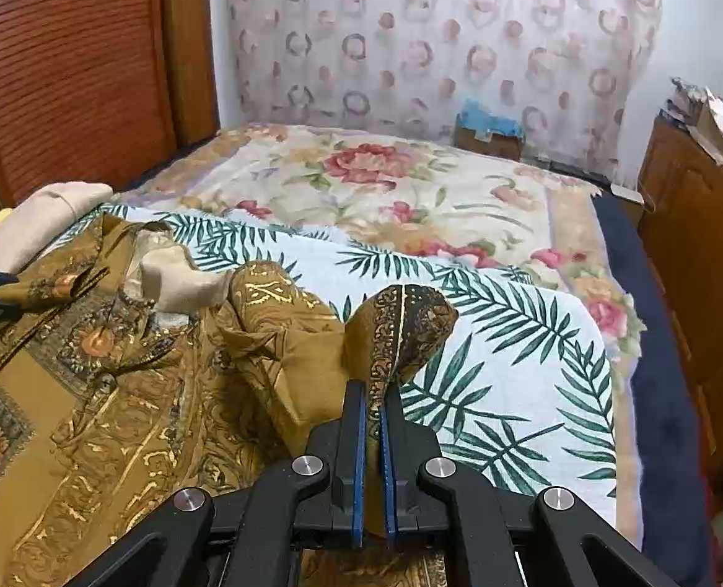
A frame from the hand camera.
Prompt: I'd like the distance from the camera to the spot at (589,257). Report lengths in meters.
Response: 0.784

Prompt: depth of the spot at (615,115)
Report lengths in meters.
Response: 1.433

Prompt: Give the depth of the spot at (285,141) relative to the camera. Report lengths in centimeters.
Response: 124.7

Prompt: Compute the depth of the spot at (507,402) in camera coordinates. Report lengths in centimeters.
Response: 20.5

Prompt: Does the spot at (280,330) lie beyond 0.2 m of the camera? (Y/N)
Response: N

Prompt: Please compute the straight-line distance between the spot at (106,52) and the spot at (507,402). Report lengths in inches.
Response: 51.0

